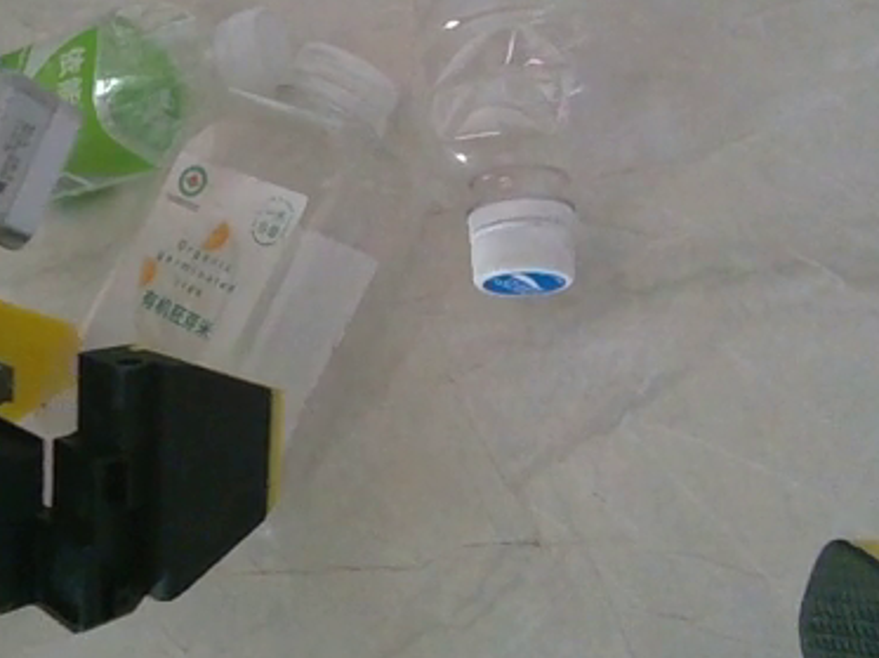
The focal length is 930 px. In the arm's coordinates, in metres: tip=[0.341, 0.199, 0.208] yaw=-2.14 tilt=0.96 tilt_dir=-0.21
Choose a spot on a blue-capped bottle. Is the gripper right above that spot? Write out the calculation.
Blue-capped bottle: pixel (496, 128)
Where the gripper would land: (665, 630)
Offset right in the image ~ -0.023 m
Offset up in the image ~ 0.144 m
Image right, in the arm's axes = (cos(yaw), sin(yaw)) = (cos(-2.14), sin(-2.14)) = (-0.539, -0.842)
Image up, in the arm's axes = (-sin(yaw), cos(yaw)) = (0.842, -0.539)
Move = offset right * image right + offset up * image up = -0.023 * (-0.539, -0.842) + 0.144 * (0.842, -0.539) = (0.134, -0.058) m
New position = tip + move = (0.341, 0.199) + (0.134, -0.058) = (0.475, 0.141) m
Distance to move = sqrt(0.134**2 + (-0.058)**2) = 0.146 m
Lined up (within 0.02 m)? 0.146 >= 0.02, so no
